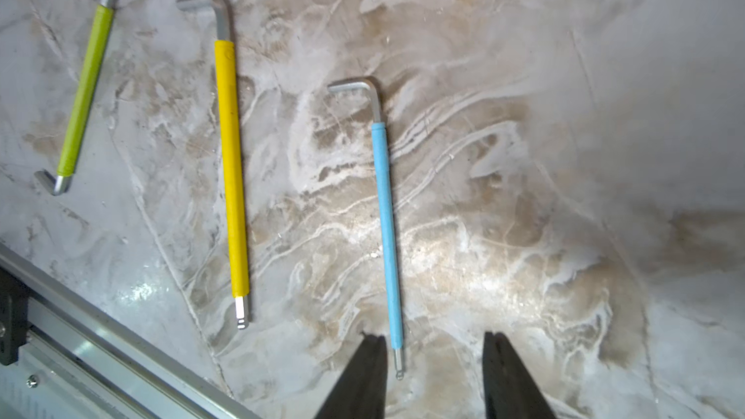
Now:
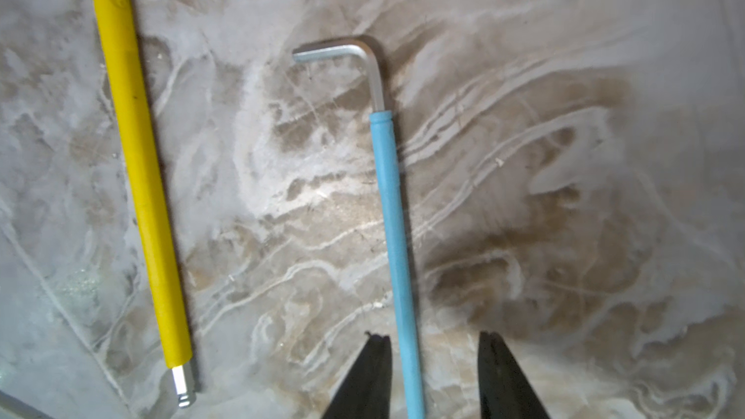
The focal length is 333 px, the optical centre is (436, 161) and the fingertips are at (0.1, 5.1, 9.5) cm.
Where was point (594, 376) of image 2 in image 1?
[516, 309]
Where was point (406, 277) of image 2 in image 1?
[391, 233]
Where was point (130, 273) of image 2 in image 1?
[214, 232]
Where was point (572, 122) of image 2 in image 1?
[495, 131]
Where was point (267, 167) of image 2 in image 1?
[307, 159]
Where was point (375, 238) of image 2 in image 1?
[373, 207]
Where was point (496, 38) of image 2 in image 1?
[448, 78]
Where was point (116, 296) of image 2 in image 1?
[202, 249]
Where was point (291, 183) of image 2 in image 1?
[322, 169]
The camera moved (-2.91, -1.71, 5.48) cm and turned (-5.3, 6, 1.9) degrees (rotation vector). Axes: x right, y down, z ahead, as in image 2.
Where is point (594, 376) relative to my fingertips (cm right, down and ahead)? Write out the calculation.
Same point in image 1: (516, 309)
Lens distortion: small
With the camera's turn undone = (516, 309) rotated by (5.3, -6, -1.9) degrees = (482, 269)
Parallax in x = 482 − 594 = -112 px
Pixels from centre = 482 − 436 = 46 px
Depth = (focal length × move right − pixels from centre × move ahead) / parallax = (333 × (-2.91) − 46 × 5.48) / (-112) = (-969.03 − 252.08) / (-112) = -1221.11 / (-112) = 10.9 cm
Right of the camera ≈ 5.2 cm
Down from the camera ≈ 6.6 cm
Offset = (right, down, depth) − fingertips = (5.2, 6.6, 10.9) − (0.1, 5.1, 9.5) = (5.1, 1.5, 1.4) cm
Is that point where the fingertips would close? no
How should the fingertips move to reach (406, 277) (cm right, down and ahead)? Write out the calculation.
Same point in image 1: (391, 233)
Lens distortion: small
With the camera's turn undone = (391, 233) rotated by (5.3, -6, -1.9) degrees = (358, 204)
Parallax in y = 204 − 277 = -73 px
Pixels from centre = 204 − 161 = 43 px
Depth = (focal length × move down − pixels from centre × move ahead) / parallax = (333 × (-1.71) − 43 × 5.48) / (-73) = (-569.43 − 235.64) / (-73) = -805.07 / (-73) = 11.0 cm
Right of the camera ≈ -1.0 cm
Down from the camera ≈ 3.6 cm
Offset = (right, down, depth) − fingertips = (-1.0, 3.6, 11.0) − (0.1, 5.1, 9.5) = (-1.1, -1.5, 1.5) cm
Is that point where the fingertips would close? no
